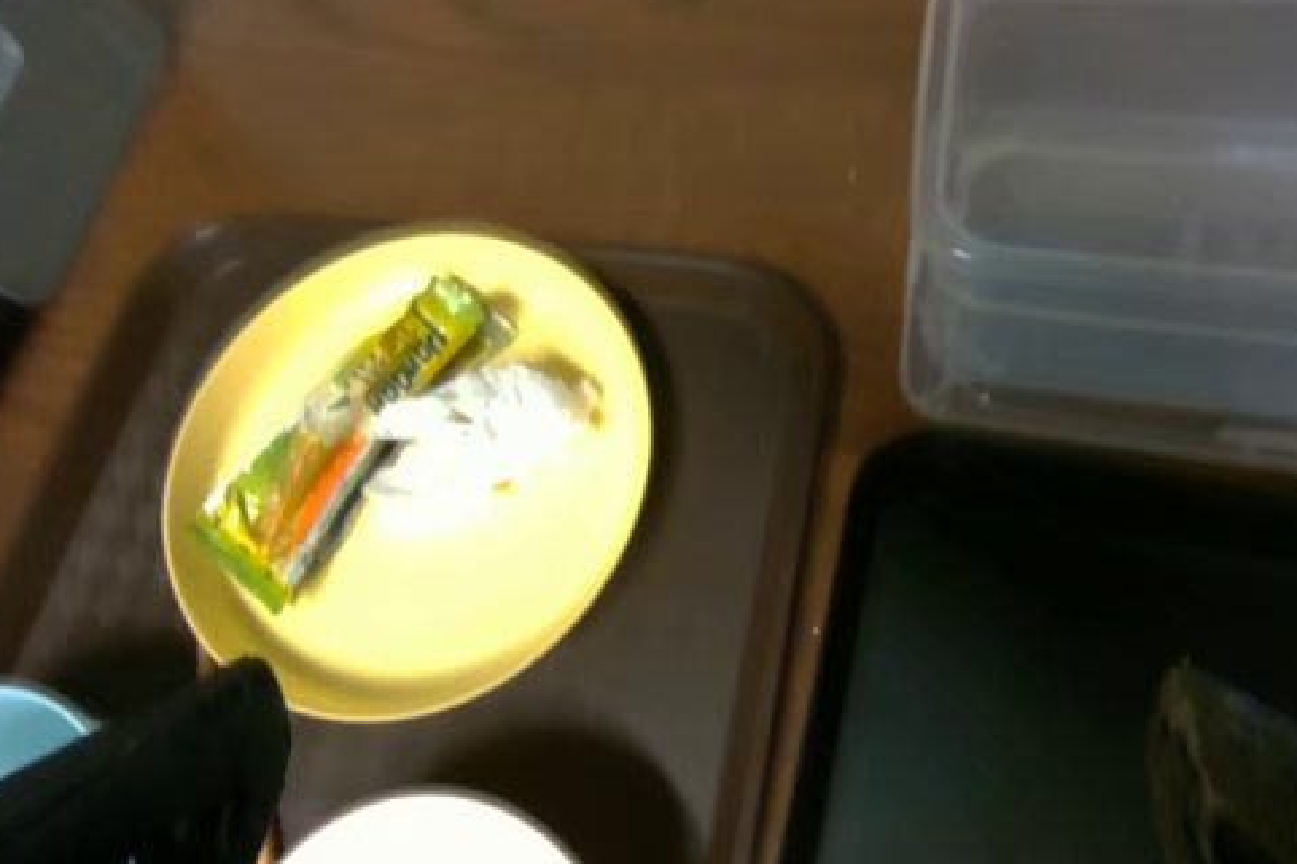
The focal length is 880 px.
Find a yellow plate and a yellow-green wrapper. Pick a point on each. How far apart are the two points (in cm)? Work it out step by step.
Yellow plate: pixel (434, 609), depth ~ 30.9 cm
Yellow-green wrapper: pixel (273, 520), depth ~ 31.3 cm
Difference in the image plane ~ 6.7 cm
Depth difference = 31.3 - 30.9 = 0.4 cm
Straight-line distance = sqrt(difference in the image plane**2 + depth difference**2) = sqrt(6.7**2 + 0.4**2) = 6.7 cm
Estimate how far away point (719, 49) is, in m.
0.393
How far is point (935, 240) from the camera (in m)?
0.226
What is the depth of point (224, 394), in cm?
33.7
